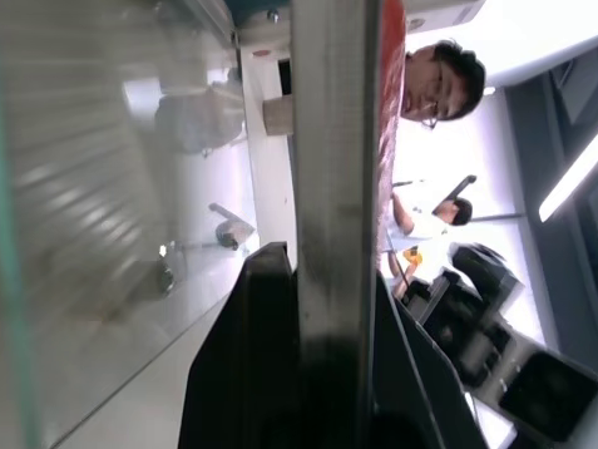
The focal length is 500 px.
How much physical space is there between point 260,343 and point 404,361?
0.063 feet

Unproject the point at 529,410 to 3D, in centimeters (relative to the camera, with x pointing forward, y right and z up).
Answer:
(25.4, 11.5, -9.3)

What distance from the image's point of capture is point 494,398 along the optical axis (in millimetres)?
259

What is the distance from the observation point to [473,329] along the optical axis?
0.894 ft

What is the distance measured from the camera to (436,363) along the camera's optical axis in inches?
2.70

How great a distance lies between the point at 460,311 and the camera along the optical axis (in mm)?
280

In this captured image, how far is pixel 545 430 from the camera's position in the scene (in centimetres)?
25.1

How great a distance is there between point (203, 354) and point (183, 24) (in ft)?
0.774

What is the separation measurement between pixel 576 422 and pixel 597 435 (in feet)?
0.034

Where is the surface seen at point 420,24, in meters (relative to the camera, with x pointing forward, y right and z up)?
(0.362, 0.087, 0.145)

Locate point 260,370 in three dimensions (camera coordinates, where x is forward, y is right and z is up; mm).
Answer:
(63, -5, -19)

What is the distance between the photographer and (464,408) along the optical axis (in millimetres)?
64

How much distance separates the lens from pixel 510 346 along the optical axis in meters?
0.260

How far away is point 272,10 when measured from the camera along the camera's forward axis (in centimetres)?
34.6

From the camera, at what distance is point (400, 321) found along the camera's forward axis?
7.2 centimetres
